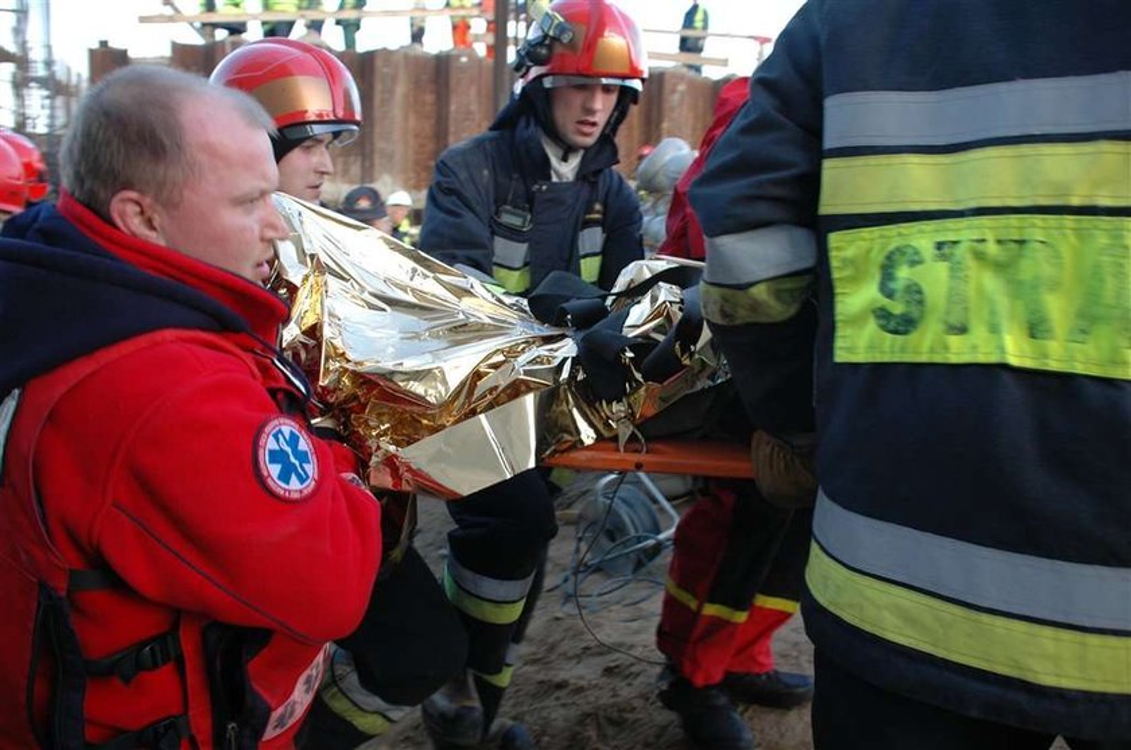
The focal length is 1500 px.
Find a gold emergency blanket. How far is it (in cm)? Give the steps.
Location: (450, 360)
Edges: (272, 287), (721, 376)
Size in the image = sqrt((721 - 272)**2 + (376 - 287)**2) = 458 px
Real size ~ 70.8 cm
Depth = focal length * real size / size in the image = 1500 * 70.8 / 458 = 231.9 cm
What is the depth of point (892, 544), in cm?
181.9
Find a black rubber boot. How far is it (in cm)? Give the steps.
Location: (706, 714)
Edges: (661, 679), (753, 749)
Size in the image = sqrt((753 - 661)**2 + (749 - 679)**2) = 116 px
Real size ~ 21.9 cm
Depth = focal length * real size / size in the image = 1500 * 21.9 / 116 = 283.2 cm
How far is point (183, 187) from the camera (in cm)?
192.1
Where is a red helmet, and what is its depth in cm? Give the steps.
Location: (295, 86)
Edges: (228, 55), (360, 117)
Size in the image = sqrt((360 - 228)**2 + (117 - 55)**2) = 146 px
Real size ~ 28.0 cm
Depth = focal length * real size / size in the image = 1500 * 28.0 / 146 = 287.7 cm
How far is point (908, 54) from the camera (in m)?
1.83
